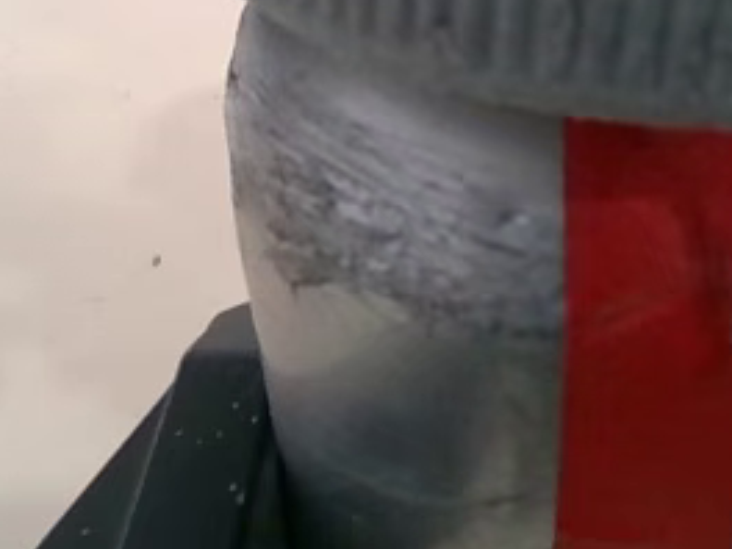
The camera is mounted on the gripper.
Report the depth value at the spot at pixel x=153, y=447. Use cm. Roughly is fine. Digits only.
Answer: 7
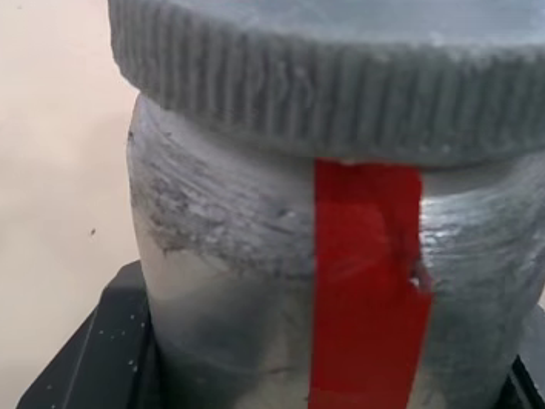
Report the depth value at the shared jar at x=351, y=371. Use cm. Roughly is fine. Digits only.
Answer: 6
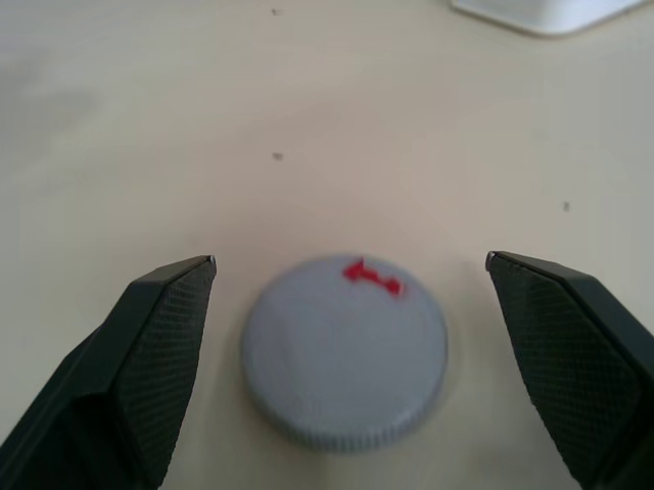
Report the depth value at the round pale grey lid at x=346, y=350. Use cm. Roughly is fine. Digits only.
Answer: 9
